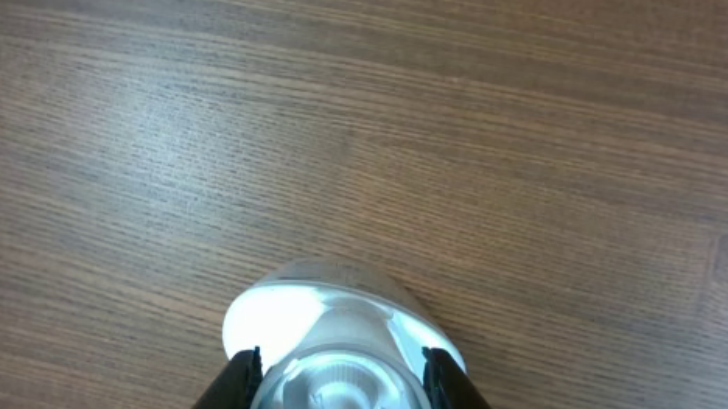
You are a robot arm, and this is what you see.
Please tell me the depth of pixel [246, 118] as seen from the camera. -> 22.3 cm
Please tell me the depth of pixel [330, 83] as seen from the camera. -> 22.4 cm
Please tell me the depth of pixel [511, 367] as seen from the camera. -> 21.8 cm
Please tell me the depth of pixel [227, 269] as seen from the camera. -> 21.9 cm
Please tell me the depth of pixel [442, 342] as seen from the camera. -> 13.3 cm
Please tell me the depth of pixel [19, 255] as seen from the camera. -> 21.8 cm
